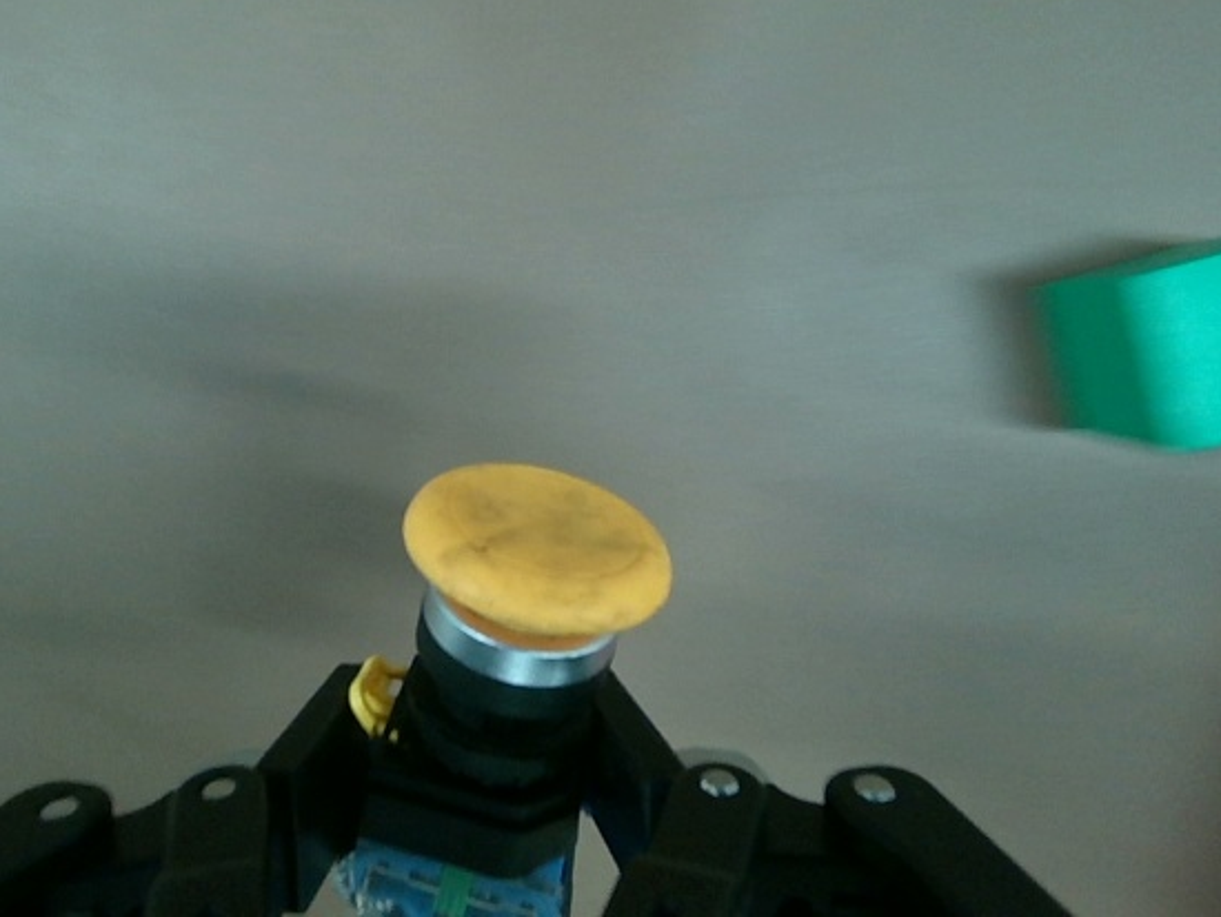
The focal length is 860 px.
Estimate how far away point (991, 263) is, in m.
0.263
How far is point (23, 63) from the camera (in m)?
0.275
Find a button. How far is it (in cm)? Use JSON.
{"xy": [533, 558], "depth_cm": 12.5}
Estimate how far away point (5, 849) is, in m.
0.101
